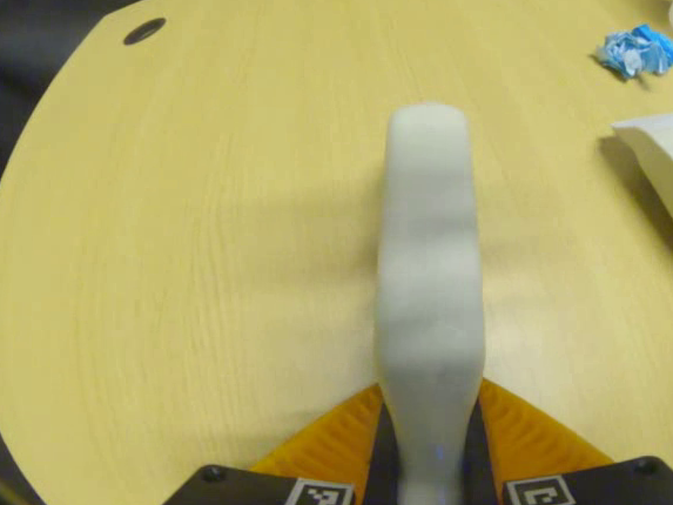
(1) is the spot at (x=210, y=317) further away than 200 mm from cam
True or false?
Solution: False
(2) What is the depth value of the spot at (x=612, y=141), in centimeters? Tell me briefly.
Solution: The depth of the spot at (x=612, y=141) is 16.9 cm.
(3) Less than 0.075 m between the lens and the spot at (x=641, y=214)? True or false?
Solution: False
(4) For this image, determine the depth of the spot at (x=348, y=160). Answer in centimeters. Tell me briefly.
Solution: Relative to the camera, the spot at (x=348, y=160) sits at a depth of 19.4 cm.
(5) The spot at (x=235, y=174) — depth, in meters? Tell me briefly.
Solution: The camera sees the spot at (x=235, y=174) at a depth of 0.203 m.
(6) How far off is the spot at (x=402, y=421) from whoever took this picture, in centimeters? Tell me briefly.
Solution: Relative to the camera, the spot at (x=402, y=421) sits at a depth of 10.9 cm.
